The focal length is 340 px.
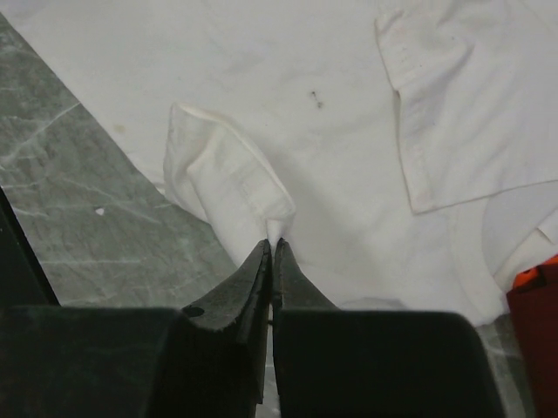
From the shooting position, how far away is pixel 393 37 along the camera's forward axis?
0.285m

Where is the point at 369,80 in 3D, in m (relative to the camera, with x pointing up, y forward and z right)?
(0.107, 0.290, 0.071)

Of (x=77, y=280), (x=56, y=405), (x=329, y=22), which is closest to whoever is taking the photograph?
(x=56, y=405)

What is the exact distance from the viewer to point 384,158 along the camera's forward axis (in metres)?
0.297

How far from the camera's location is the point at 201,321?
6.7cm

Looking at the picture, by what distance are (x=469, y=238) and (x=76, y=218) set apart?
350 millimetres

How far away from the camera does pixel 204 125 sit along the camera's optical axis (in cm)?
22.2

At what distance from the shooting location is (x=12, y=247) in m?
0.305

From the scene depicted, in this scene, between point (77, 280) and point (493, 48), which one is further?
point (77, 280)

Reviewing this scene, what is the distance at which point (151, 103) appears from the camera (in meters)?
0.294

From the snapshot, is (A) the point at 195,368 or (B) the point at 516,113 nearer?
(A) the point at 195,368

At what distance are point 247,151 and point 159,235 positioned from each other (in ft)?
0.469

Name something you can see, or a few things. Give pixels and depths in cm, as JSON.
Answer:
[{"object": "folded hem", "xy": [235, 174], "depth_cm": 20.9}]

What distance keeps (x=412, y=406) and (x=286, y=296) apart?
5.9 centimetres

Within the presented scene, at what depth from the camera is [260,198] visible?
0.191 meters

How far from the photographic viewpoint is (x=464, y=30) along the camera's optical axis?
0.287 m

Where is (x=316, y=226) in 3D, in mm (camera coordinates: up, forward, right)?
(-17, 303, 27)

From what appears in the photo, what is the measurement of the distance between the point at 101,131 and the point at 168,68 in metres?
0.081
